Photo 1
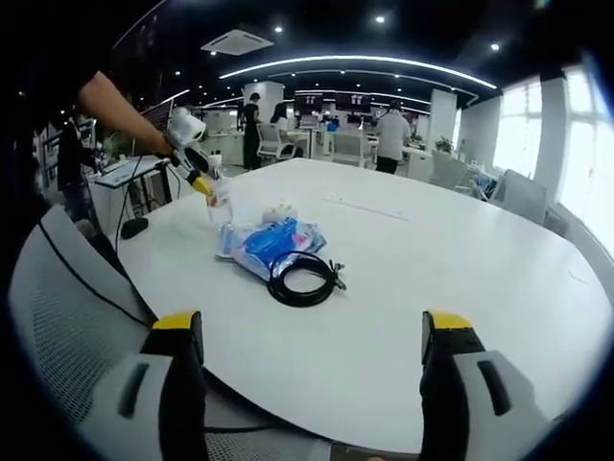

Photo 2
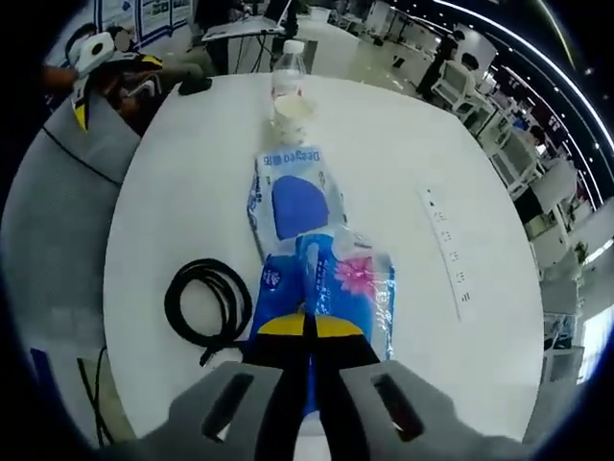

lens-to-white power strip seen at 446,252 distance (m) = 0.315
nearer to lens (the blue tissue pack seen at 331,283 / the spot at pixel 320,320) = spot at pixel 320,320
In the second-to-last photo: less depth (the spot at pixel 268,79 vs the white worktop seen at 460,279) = white worktop seen at 460,279
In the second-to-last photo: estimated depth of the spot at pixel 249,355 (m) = 0.207
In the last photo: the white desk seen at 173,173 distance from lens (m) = 0.280
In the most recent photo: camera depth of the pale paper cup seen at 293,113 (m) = 0.271
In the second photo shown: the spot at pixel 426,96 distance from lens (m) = 2.655
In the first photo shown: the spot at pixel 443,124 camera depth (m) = 4.111
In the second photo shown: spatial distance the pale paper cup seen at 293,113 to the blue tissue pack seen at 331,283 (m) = 0.259
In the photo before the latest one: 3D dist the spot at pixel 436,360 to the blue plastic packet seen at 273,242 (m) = 0.320
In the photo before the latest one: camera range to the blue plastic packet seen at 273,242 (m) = 0.355
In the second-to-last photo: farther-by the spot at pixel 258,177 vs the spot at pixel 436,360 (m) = 0.814
